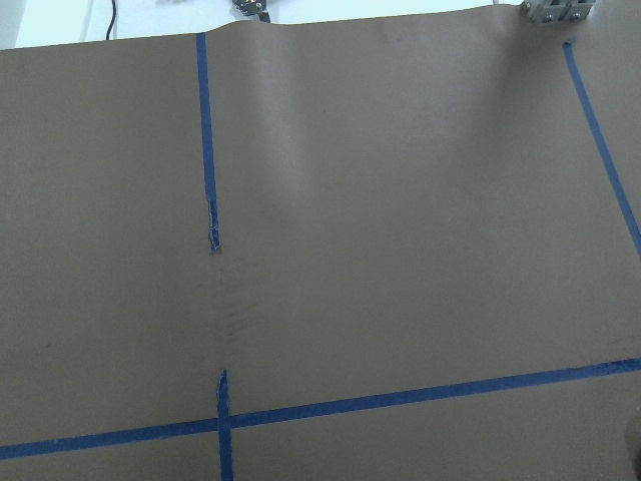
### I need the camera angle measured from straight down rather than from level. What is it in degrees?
20°.

